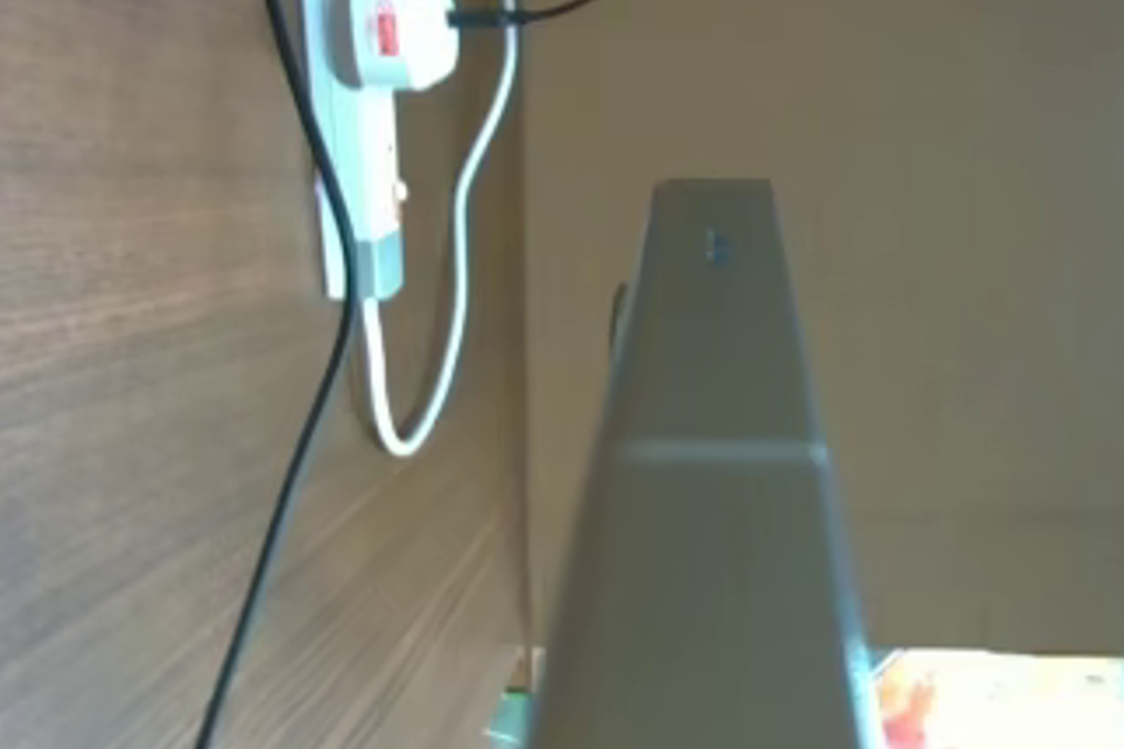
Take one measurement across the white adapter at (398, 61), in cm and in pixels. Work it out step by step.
Real size ≈ 6.5 cm
Opposite edges: (307, 68), (458, 58)
Size in pixels = √((458 − 307)² + (68 − 58)²) = 151 px
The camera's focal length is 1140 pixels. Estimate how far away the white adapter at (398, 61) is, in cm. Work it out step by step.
Distance from the camera = focal length × real size ÷ size in pixels = 1140 × 6.5 ÷ 151 = 49.1 cm
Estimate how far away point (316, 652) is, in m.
0.54
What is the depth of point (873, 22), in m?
0.91
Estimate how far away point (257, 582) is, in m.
0.46
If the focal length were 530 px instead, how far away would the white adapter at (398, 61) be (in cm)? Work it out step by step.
Distance from the camera = focal length × real size ÷ size in pixels = 530 × 6.5 ÷ 151 = 22.8 cm
